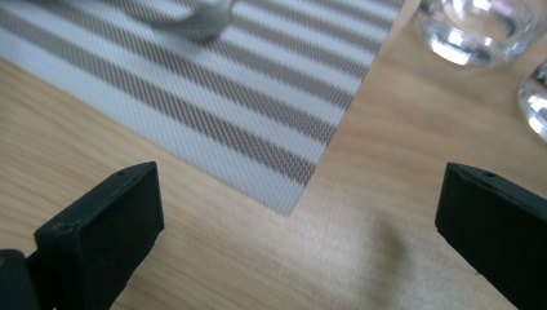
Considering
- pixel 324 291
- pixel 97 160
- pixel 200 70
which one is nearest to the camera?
pixel 324 291

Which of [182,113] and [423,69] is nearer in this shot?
[182,113]

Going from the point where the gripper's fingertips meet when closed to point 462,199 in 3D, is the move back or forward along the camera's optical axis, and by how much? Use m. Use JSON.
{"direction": "back", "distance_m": 0.034}

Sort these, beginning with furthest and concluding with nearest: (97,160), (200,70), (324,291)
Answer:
1. (200,70)
2. (97,160)
3. (324,291)

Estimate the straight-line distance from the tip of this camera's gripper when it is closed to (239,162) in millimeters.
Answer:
26

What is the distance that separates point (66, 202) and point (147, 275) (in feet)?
0.152

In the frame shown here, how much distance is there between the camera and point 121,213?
6.6 centimetres

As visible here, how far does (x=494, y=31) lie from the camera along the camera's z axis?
0.546ft

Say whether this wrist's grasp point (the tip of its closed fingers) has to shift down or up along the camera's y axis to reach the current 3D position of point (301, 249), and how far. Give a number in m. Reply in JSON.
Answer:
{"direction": "down", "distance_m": 0.028}

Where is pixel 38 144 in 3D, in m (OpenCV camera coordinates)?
(-0.103, -0.005, 0.123)

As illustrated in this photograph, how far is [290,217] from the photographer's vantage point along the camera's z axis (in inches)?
4.40

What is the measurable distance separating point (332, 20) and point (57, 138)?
159 millimetres

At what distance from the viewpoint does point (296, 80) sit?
0.477 feet

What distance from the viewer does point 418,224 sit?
4.43 inches

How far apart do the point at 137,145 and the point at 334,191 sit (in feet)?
0.291

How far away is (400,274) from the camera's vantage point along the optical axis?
0.103 meters

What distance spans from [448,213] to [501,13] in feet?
0.521

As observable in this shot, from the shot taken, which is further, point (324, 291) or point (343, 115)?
point (343, 115)

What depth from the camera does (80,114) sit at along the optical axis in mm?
131

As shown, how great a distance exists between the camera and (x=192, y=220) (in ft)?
0.360

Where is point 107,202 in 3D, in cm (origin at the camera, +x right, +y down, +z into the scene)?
(-3.7, 1.0, 6.2)

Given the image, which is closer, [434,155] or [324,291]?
[324,291]

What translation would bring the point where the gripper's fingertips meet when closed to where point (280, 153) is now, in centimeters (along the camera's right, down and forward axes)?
(-0.5, -0.9, 1.3)

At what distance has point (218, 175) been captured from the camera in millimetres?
119

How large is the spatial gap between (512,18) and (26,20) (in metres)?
0.282

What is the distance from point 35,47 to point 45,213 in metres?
0.098

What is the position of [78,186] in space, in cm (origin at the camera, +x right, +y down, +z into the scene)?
(-8.0, 1.3, 11.4)
